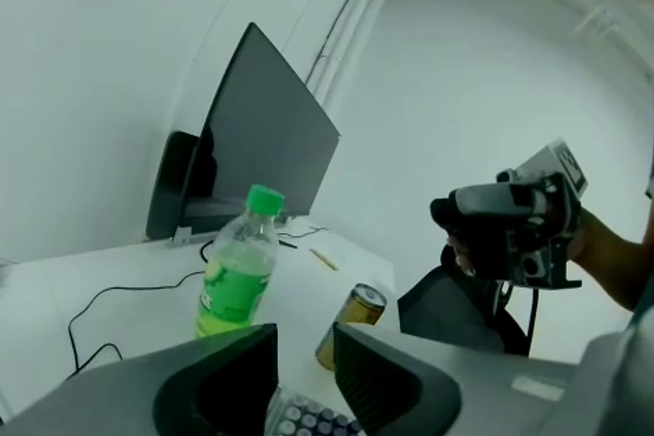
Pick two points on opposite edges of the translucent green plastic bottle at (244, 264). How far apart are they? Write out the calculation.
True size ≈ 5.5 cm
Opposite edges: (210, 256), (273, 272)
Size in the image = √((273 − 210)² + (272 − 256)²) = 65 px
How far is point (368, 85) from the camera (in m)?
1.068
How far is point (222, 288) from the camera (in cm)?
16.4
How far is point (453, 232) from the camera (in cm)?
20.4
